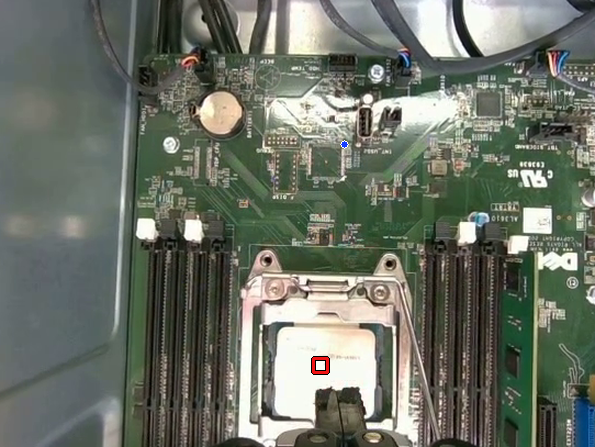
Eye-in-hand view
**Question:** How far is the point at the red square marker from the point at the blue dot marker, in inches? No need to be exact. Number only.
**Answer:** 4

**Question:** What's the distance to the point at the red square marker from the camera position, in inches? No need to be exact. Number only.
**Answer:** 7

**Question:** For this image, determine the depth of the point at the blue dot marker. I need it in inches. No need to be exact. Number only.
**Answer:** 8

